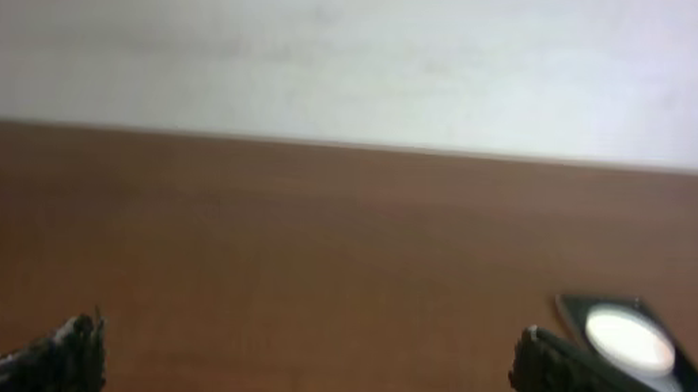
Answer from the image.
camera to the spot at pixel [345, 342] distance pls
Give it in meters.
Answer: 0.325m
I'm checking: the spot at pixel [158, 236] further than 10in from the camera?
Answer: yes
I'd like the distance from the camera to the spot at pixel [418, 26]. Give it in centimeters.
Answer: 55.8cm
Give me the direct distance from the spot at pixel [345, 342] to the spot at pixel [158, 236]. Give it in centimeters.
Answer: 21.3cm
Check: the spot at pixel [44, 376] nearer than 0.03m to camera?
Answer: no
